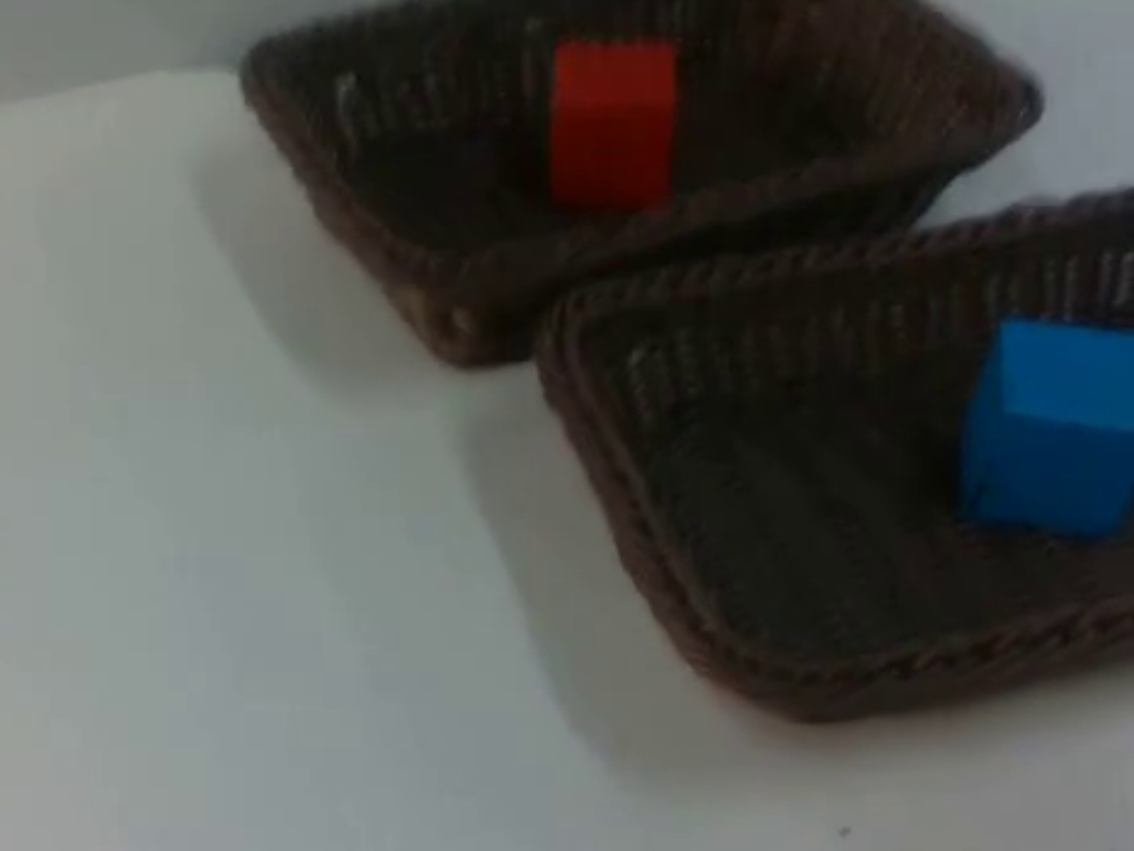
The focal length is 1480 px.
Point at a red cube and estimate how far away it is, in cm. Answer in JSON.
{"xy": [616, 88], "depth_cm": 60.1}
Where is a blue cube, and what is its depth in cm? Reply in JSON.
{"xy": [1052, 410], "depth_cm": 47.8}
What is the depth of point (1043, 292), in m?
0.557
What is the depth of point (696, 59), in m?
0.701
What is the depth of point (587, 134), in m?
0.603
